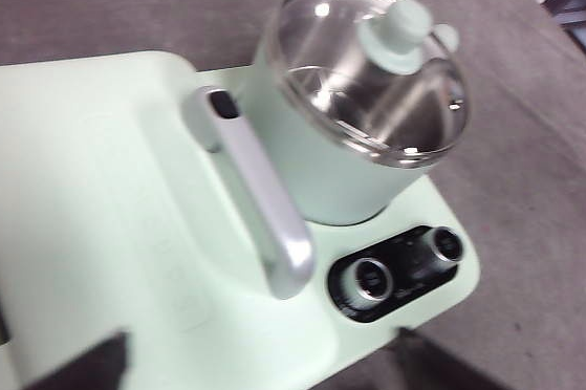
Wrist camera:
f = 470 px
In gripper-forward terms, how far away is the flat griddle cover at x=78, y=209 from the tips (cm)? ~15 cm
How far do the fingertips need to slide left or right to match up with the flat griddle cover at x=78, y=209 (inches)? left by 4 in
